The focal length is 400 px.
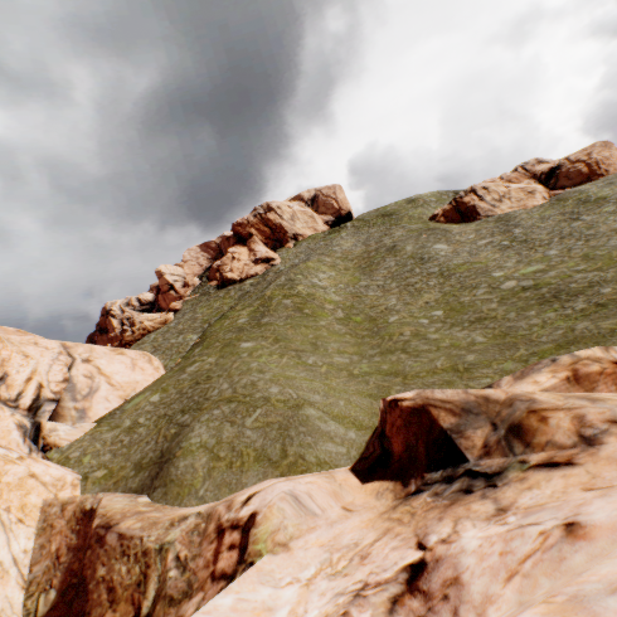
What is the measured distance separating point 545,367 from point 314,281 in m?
32.2

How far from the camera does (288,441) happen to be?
1639 centimetres

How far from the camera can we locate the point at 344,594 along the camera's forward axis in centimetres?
712

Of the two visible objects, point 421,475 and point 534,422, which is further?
point 421,475

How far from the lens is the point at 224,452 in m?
16.8

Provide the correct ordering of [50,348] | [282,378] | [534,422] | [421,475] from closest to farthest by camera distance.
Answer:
1. [534,422]
2. [421,475]
3. [282,378]
4. [50,348]

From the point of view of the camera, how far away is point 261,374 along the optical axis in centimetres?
2284

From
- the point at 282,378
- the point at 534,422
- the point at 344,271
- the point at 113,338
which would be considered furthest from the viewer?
the point at 113,338

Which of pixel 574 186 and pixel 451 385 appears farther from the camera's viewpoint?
pixel 574 186

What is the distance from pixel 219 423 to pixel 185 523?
20.9ft

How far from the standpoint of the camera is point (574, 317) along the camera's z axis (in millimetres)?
21127

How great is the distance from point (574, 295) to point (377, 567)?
73.3ft

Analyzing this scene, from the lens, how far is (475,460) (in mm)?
10313

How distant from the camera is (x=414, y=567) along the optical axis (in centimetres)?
711

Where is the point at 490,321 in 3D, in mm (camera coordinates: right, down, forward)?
(11731, 863, 25557)

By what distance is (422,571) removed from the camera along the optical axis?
7010 mm

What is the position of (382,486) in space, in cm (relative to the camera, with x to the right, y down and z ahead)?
(225, 542, 1219)

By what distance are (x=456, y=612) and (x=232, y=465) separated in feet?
38.0

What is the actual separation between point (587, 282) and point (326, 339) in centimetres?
1721

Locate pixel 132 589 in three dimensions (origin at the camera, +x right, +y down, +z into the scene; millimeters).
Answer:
(-4867, 7830, 11388)

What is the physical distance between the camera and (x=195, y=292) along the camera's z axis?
76719mm

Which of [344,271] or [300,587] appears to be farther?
[344,271]

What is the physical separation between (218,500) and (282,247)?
6828cm
